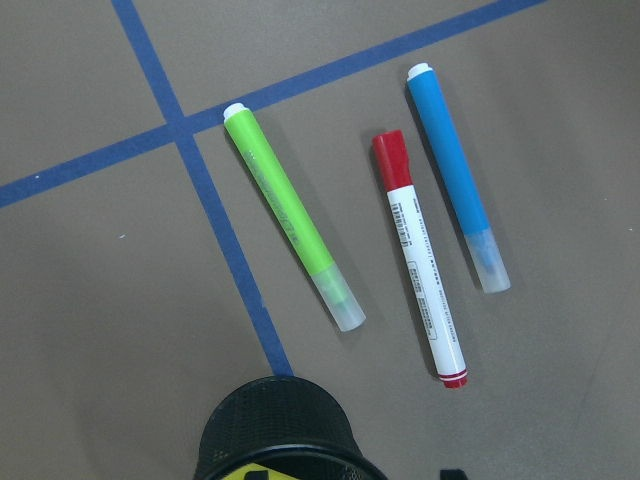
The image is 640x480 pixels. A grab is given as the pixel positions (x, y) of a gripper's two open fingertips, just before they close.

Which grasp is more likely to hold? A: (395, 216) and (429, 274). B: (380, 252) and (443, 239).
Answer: B

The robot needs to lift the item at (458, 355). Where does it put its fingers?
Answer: [[386, 269], [446, 251]]

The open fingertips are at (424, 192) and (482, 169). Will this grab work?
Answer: Yes

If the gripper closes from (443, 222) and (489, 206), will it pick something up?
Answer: Yes

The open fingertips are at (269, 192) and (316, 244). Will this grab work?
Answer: No

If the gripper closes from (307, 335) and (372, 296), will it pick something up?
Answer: No

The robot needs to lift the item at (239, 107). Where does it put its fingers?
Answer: [[262, 236], [323, 202]]

